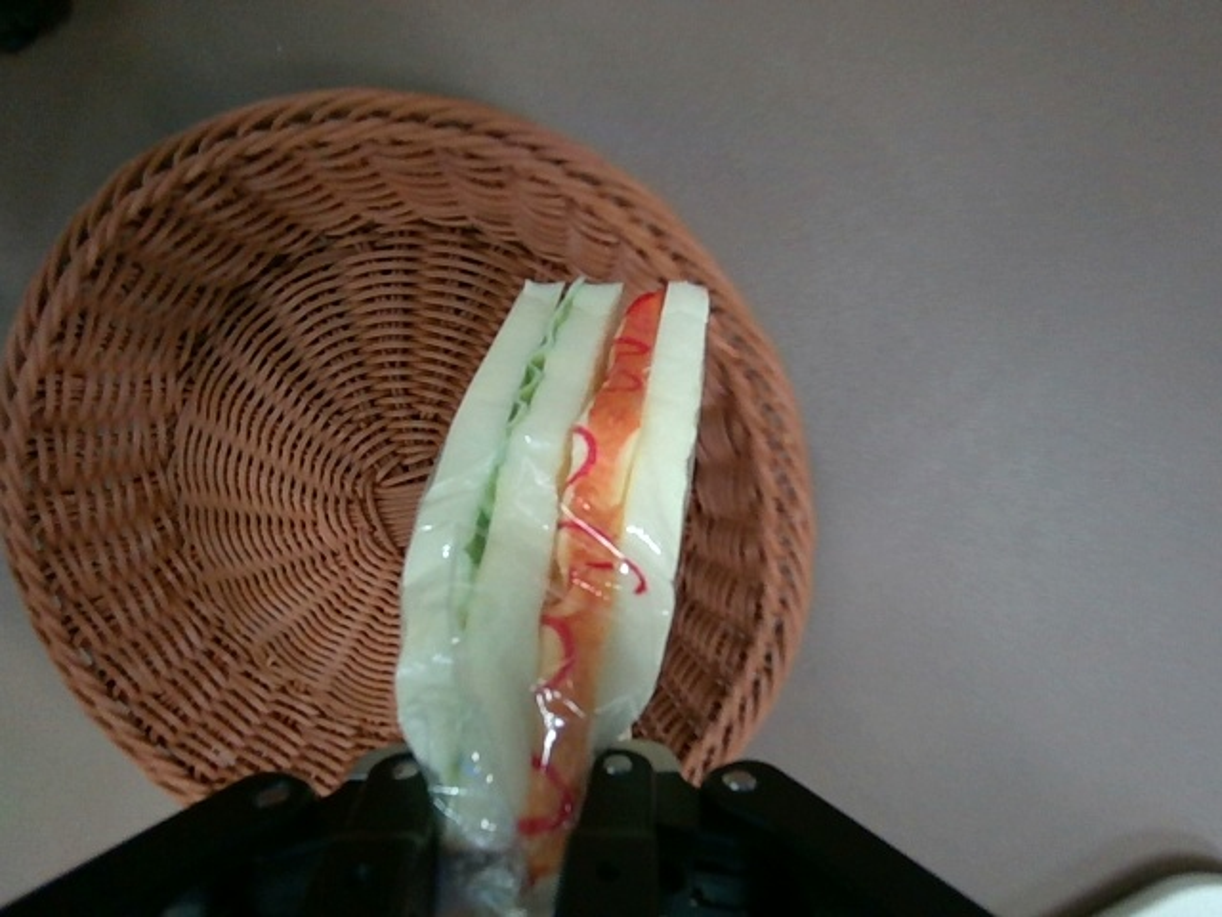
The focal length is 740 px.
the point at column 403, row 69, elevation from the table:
0 centimetres
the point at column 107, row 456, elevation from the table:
3 centimetres
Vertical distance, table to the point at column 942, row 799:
0 centimetres
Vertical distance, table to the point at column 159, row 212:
5 centimetres
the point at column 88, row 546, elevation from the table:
4 centimetres
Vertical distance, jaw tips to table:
15 centimetres
